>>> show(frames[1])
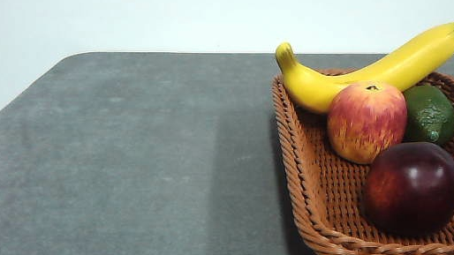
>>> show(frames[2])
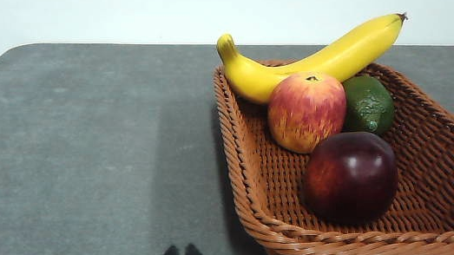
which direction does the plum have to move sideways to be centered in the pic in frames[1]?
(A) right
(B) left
B
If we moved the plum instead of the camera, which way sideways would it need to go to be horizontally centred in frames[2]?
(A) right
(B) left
B
